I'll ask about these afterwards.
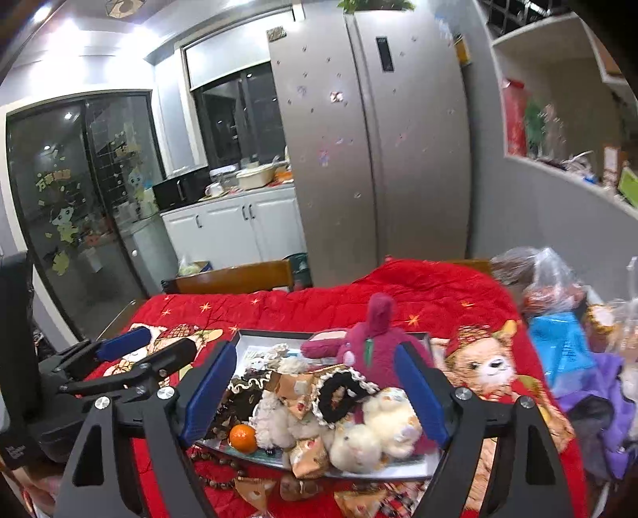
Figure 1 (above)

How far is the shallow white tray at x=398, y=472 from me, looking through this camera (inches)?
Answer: 7.5
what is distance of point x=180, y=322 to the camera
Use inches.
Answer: 19.7
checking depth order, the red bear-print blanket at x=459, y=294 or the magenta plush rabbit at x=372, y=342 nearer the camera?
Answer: magenta plush rabbit
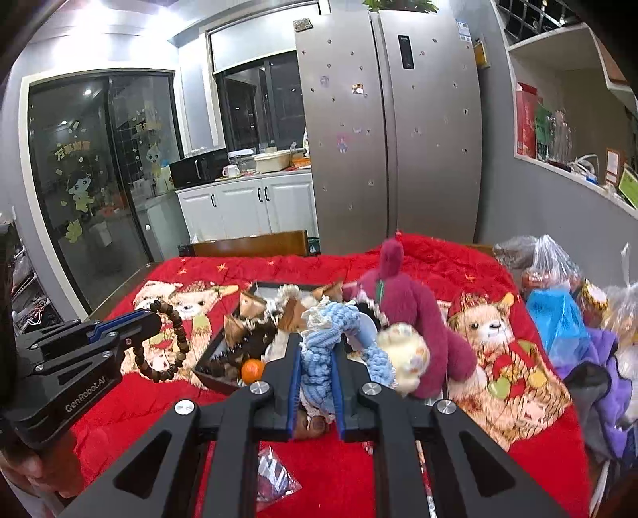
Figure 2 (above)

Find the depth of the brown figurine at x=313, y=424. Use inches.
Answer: 8.9
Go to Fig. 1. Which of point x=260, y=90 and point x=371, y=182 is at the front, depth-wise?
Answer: point x=371, y=182
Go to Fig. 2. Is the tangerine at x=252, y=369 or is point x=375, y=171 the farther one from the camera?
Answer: point x=375, y=171
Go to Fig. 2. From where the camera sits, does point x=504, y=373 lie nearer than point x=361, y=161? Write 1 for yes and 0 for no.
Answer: 1
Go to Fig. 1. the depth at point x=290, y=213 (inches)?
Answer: 66.0
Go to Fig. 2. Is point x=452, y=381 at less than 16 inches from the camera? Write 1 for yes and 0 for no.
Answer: 1
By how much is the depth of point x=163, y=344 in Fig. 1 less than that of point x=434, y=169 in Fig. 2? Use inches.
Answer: 22.7
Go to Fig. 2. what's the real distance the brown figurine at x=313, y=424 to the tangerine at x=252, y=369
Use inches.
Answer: 3.9
